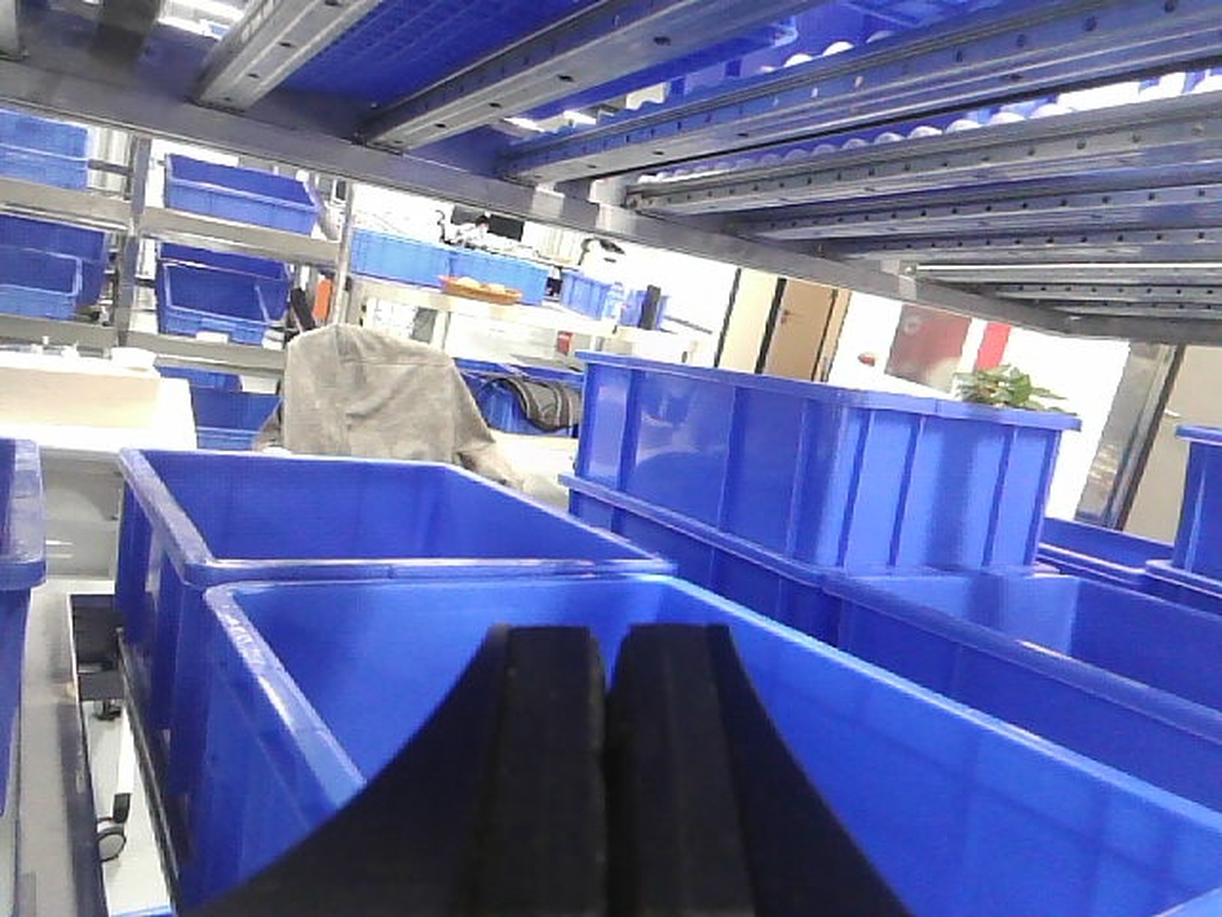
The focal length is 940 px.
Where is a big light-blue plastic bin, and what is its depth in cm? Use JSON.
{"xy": [829, 476], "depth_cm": 84.7}
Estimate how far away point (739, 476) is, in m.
0.94
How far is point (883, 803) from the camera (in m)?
0.51
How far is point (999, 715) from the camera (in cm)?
65.3
